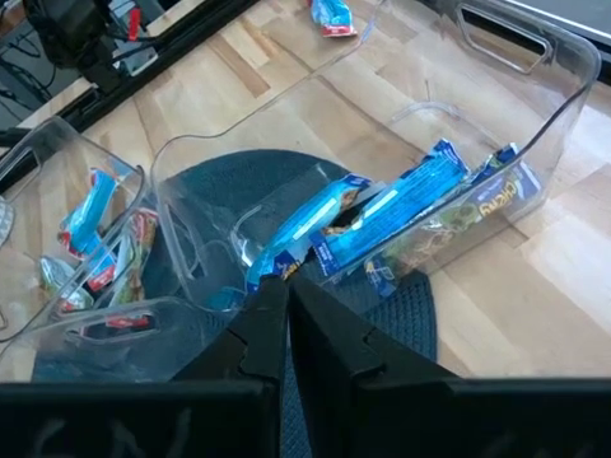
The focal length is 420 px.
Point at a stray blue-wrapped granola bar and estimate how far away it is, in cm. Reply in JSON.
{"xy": [343, 243], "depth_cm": 30.3}
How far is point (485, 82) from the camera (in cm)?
35.6
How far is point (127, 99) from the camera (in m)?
0.636
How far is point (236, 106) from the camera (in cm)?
50.2
